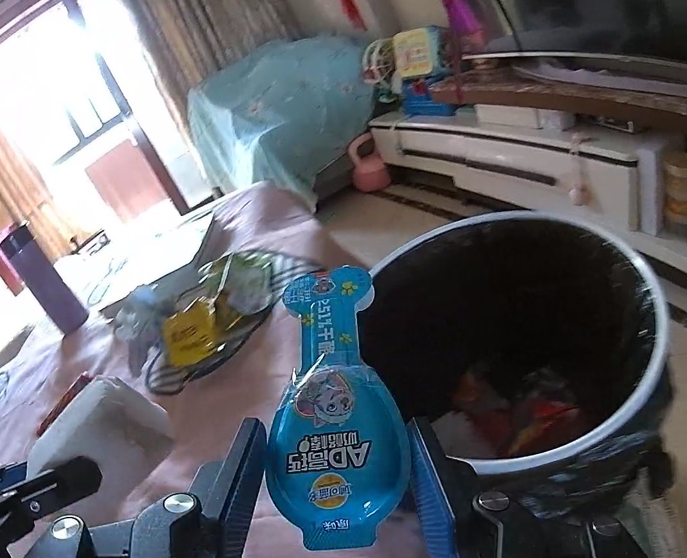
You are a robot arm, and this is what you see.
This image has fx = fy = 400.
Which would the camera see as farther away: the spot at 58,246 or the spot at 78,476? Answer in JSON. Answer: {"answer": "spot at 58,246"}
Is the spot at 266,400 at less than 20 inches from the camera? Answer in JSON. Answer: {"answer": true}
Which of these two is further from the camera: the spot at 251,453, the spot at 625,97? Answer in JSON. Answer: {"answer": "spot at 625,97"}
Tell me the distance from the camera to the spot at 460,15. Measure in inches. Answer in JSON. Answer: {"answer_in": 42.6}
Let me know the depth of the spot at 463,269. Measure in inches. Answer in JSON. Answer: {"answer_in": 11.9}
